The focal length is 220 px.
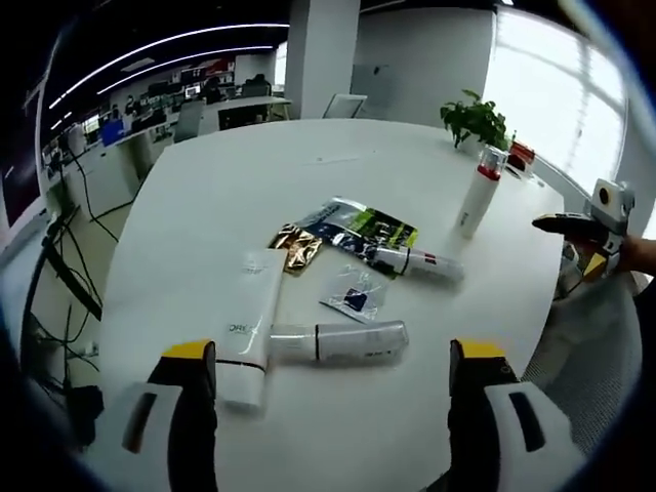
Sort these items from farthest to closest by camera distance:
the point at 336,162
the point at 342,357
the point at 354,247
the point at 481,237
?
the point at 336,162, the point at 481,237, the point at 354,247, the point at 342,357

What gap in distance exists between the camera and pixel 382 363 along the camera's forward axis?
0.600 feet

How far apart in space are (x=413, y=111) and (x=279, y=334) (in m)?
3.167

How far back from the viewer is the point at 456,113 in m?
0.774

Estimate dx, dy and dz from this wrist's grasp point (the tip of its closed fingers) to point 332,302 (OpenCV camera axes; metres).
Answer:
(0.002, 0.012, 0.105)

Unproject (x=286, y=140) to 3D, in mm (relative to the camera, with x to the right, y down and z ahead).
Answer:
(-154, -344, 648)

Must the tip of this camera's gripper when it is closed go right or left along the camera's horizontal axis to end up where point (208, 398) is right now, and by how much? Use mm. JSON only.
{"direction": "left", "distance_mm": 48}

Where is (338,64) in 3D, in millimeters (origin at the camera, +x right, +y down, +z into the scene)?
(77, -2405, 2137)

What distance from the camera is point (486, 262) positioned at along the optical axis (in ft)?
0.978

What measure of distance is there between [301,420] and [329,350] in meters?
0.071

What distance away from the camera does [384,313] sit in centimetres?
22.6

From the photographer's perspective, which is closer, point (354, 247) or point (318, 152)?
point (354, 247)

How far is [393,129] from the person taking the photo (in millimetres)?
973

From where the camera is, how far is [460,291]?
25.3cm

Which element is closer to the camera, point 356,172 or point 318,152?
point 356,172

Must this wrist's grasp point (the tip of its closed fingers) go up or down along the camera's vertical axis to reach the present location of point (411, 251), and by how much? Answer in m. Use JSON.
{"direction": "up", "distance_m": 0.042}

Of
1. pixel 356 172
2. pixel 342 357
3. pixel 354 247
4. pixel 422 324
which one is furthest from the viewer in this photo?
pixel 356 172

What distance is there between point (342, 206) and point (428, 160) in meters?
0.472

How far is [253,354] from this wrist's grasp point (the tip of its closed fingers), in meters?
0.079

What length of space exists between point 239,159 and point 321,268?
1.421ft

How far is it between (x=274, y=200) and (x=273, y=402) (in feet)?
1.040

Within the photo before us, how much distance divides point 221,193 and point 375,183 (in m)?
0.323

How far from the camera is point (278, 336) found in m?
0.172

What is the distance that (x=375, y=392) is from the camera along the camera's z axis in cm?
16.1

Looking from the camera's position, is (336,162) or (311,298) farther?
(336,162)

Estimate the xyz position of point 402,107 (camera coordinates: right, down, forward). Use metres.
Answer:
(0.987, -1.963, 2.521)

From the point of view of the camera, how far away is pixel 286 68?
226.4 centimetres
